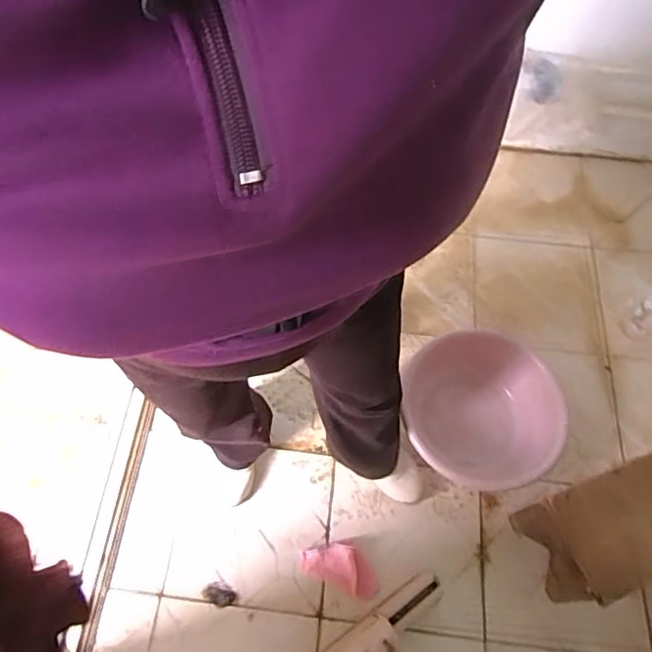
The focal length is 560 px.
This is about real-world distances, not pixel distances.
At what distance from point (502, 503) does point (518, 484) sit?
5.4 cm

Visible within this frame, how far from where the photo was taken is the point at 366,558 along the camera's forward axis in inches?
44.54

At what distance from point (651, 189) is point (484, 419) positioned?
88.2cm

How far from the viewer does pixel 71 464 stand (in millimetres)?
1247

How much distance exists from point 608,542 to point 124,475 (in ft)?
2.977

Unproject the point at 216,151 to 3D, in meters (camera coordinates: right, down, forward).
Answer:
(-0.037, -0.059, 0.183)

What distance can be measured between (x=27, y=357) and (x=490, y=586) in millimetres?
1114

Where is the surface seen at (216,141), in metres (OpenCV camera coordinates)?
(-0.037, -0.062, 0.182)

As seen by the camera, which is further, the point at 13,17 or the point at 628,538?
the point at 628,538

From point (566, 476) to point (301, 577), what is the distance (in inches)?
23.27

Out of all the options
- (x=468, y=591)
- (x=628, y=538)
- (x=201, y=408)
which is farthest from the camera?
(x=468, y=591)

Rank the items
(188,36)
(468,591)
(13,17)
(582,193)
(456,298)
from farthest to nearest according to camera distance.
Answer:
(582,193), (456,298), (468,591), (188,36), (13,17)

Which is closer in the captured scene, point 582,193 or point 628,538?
point 628,538

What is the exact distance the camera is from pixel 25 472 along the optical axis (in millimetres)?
1188

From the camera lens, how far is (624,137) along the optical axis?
4.951ft

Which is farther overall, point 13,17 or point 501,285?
point 501,285

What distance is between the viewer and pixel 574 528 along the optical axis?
987 mm

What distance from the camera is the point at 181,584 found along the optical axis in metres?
1.090

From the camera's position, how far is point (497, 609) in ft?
3.636

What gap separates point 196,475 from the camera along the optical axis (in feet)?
3.866

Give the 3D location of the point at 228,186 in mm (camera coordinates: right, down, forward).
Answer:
(-33, -48, 185)

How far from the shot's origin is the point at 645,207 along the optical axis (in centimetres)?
158.2

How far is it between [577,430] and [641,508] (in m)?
0.279
